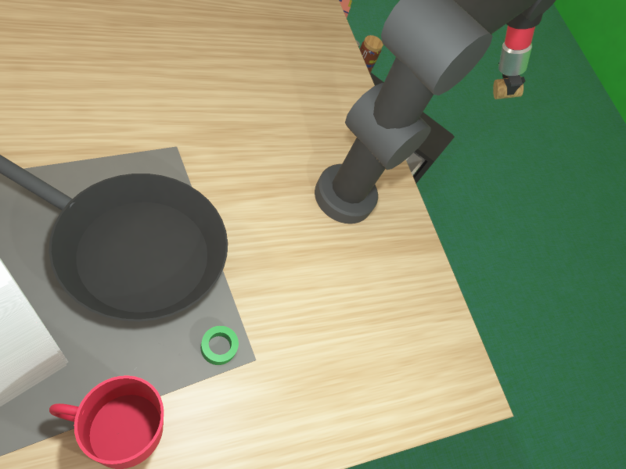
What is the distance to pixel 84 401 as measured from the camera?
48.1cm

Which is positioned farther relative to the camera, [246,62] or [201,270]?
[246,62]

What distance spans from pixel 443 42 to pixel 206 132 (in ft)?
1.577

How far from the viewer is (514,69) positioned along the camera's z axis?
3.149 feet

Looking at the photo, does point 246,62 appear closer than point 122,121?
No

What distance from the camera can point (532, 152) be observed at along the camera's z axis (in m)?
2.640

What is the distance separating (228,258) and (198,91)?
363mm

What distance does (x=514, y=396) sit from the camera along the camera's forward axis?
1.822m

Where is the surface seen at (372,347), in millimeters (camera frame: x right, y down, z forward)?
(94, 181, 721)

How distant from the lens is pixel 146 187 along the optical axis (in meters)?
0.714

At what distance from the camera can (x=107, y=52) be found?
0.863 metres

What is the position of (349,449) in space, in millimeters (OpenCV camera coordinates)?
(51, 303, 636)

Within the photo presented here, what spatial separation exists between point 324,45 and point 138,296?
730mm

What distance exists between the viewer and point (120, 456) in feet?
1.803

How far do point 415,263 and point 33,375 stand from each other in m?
0.608

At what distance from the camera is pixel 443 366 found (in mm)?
741

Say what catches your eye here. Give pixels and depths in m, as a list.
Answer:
- pan (132, 243): 0.685 m
- mug (116, 421): 0.566 m

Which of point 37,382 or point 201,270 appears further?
point 201,270
